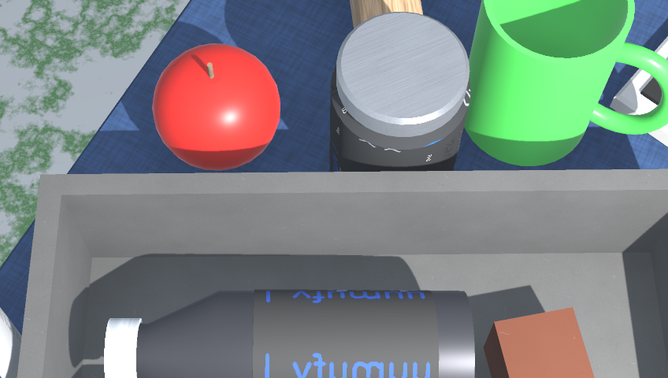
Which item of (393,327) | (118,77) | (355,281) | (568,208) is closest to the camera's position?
(393,327)

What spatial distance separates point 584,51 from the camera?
57.2 cm

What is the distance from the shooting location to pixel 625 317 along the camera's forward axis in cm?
53.9

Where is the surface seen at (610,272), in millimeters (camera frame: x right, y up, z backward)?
(138, -41, -550)

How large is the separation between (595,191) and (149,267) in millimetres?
219

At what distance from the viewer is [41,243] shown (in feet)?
1.560

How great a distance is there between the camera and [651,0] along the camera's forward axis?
626 mm

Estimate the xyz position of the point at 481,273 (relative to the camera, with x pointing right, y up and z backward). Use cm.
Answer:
(7.3, -4.2, -54.9)

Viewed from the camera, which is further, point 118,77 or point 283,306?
point 118,77

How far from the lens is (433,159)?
1.654ft

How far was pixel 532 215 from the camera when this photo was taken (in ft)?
1.681

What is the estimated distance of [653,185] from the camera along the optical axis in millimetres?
490

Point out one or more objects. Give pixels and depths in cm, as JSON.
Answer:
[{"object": "jar", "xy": [398, 96], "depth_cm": 47.6}, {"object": "bottle", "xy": [299, 336], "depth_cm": 45.6}]

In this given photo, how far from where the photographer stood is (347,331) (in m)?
0.458

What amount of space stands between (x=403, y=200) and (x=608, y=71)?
11.6 cm

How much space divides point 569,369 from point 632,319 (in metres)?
0.067

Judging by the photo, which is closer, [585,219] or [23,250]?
[585,219]

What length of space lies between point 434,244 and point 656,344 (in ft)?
0.384
